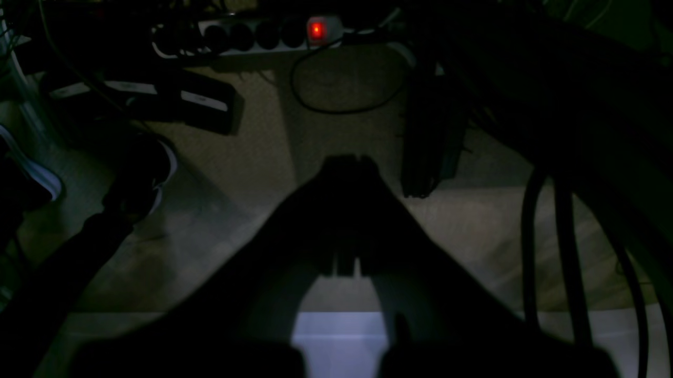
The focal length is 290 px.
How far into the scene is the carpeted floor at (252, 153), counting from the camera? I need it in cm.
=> I'd say 68.4 cm.
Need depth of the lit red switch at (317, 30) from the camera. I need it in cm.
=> That's 43.7 cm.
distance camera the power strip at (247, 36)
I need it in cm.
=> Close to 44.2 cm.
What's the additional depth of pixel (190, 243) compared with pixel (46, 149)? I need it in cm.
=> Close to 22.0 cm.
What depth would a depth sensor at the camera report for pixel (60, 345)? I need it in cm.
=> About 113.9 cm.
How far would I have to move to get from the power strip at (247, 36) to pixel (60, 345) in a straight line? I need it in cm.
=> 150.1 cm
